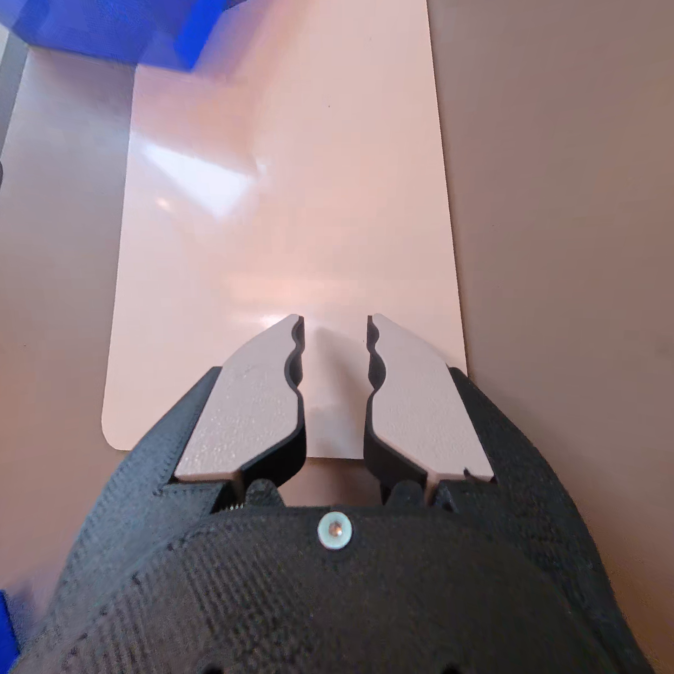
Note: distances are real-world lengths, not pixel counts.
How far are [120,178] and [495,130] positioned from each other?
0.27 m

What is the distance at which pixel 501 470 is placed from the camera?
0.06 meters

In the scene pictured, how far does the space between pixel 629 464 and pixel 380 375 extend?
0.357 feet

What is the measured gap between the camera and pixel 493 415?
77mm

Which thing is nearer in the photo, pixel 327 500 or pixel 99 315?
pixel 327 500

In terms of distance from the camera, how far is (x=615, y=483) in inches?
4.43

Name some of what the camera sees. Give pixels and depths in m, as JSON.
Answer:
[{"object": "table", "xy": [565, 218], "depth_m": 0.132}, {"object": "whiteboard", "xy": [284, 204], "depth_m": 0.176}]

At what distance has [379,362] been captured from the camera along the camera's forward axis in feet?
0.32

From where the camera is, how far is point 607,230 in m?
0.13

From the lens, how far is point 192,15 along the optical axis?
0.639 feet

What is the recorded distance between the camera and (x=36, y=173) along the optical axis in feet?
0.86

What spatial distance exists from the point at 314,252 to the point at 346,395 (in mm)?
84

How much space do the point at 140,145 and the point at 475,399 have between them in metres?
0.30

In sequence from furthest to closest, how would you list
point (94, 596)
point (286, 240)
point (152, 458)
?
point (286, 240) > point (152, 458) > point (94, 596)

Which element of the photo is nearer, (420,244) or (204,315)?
(420,244)

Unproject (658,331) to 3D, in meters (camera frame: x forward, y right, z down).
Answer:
(0.116, 0.131, -0.002)

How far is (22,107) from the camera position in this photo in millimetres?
287

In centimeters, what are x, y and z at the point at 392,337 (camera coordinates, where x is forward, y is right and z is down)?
(11.0, 2.2, 0.0)
